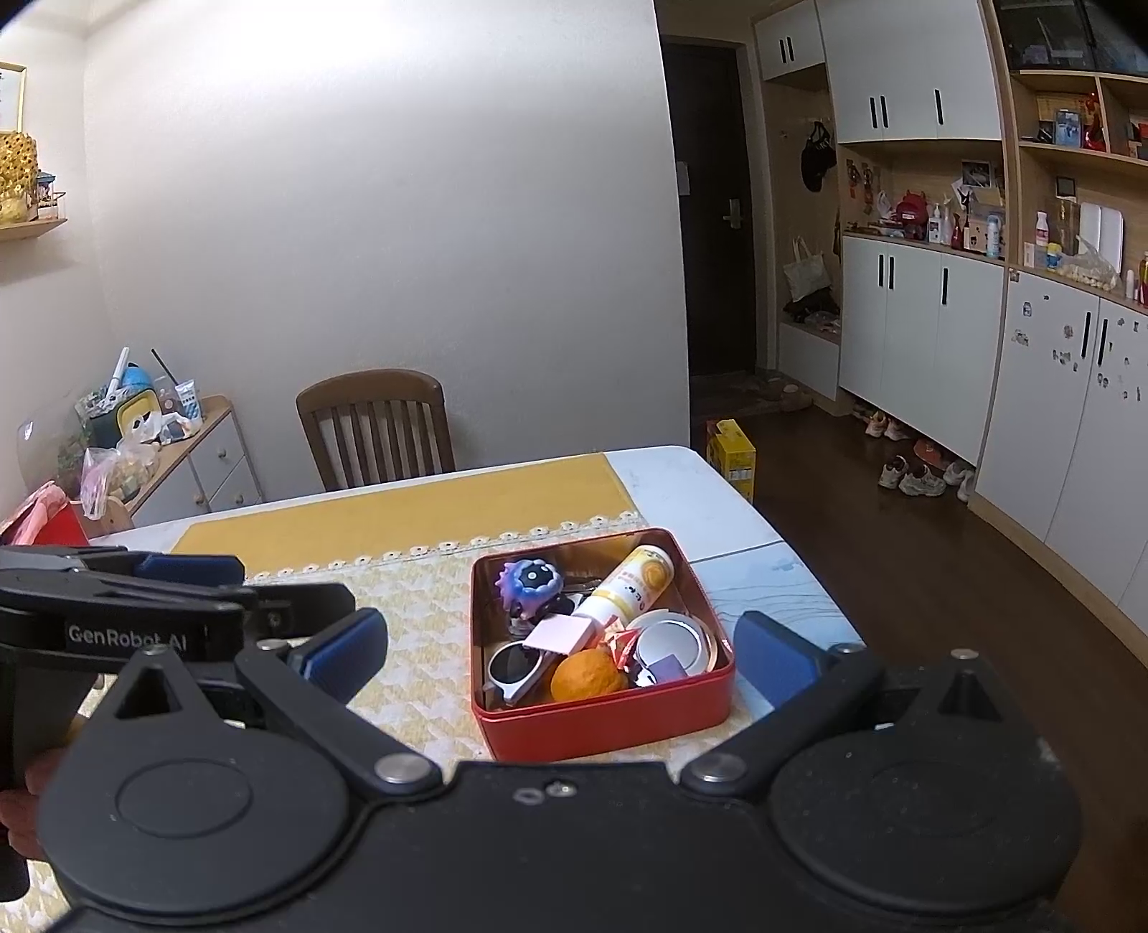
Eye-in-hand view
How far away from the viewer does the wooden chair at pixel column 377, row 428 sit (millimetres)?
around 1317 mm
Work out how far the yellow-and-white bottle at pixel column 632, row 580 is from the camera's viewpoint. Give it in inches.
around 17.0 in
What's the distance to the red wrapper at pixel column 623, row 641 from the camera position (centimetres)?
around 35.9 cm
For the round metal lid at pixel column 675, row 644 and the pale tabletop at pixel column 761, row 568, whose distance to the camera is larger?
the pale tabletop
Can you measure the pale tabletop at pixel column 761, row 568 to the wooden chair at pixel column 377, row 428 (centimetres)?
around 108.4 cm
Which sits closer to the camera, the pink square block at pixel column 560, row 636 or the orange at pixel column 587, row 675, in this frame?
the orange
